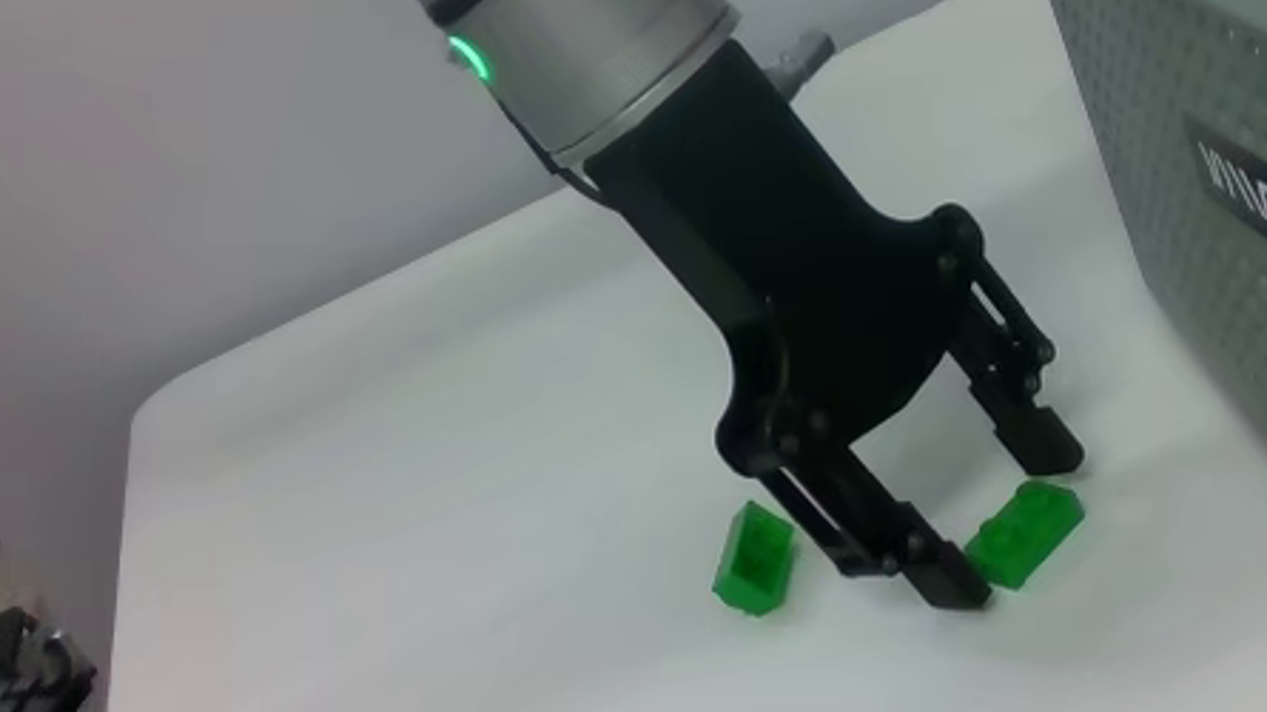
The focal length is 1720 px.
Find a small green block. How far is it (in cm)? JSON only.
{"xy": [1040, 519], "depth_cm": 45.5}
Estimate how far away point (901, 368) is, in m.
0.416
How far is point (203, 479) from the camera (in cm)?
69.3
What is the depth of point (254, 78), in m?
0.769
